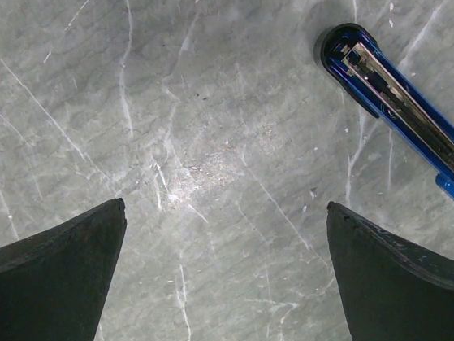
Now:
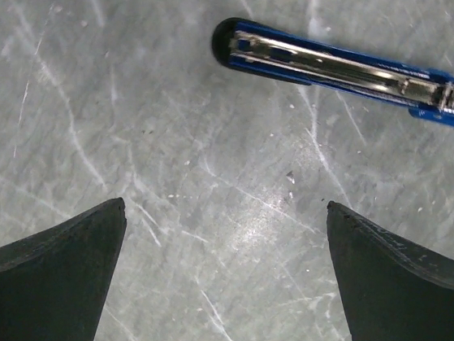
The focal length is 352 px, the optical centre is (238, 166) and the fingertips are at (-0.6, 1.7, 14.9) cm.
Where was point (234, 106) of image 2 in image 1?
[296, 107]
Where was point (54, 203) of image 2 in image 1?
[67, 128]
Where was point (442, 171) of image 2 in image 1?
[434, 234]
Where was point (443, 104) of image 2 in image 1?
out of view
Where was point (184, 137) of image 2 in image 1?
[235, 118]
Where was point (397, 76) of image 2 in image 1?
[451, 146]
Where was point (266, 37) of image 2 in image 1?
[377, 59]
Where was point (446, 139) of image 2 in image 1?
[451, 210]
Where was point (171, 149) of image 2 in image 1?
[217, 123]
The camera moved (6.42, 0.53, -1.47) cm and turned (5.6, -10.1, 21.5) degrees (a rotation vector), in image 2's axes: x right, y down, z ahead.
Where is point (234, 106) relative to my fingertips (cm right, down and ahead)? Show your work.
In image 1: (296, 107)
Lens distortion: small
Without the rotation = (296, 107) rotated by (-5.6, 10.1, -21.5) degrees = (339, 110)
Parallax in x = 339 - 234 = 105 px
Pixels from centre = 339 - 238 = 101 px
Depth = (focal length * move right - pixels from centre * move ahead) / parallax = (352 * 6.42 - 101 * (-1.47)) / 105 = (2259.84 - (-148.47)) / 105 = 2408.31 / 105 = 22.9 cm
Right of the camera = (x - centre x) * depth / focal length = (234 - 238) * 22.9 / 352 = -0.3 cm
Down from the camera = (y - centre y) * depth / focal length = (106 - 166) * 22.9 / 352 = -3.9 cm
From the fingertips = (right, down, depth) - fingertips = (-0.3, -3.9, 22.9) - (-0.6, 1.7, 14.9) = (0.3, -5.6, 8.0) cm
Between the fingers? no
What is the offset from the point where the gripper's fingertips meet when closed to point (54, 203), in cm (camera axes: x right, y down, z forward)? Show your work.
In image 1: (67, 128)
Lens distortion: small
Without the rotation = (67, 128) rotated by (-5.6, 10.1, -21.5) degrees = (141, 213)
Parallax in x = 141 - 54 = 87 px
Pixels from centre = 141 - 238 = -97 px
Depth = (focal length * move right - pixels from centre * move ahead) / parallax = (352 * 6.42 - (-97) * (-1.47)) / 87 = (2259.84 - 142.59) / 87 = 2117.25 / 87 = 24.3 cm
Right of the camera ≈ -12.8 cm
Down from the camera ≈ 2.5 cm
From the fingertips = (right, down, depth) - fingertips = (-12.8, 2.5, 24.3) - (-0.6, 1.7, 14.9) = (-12.2, 0.8, 9.4) cm
Between the fingers? no
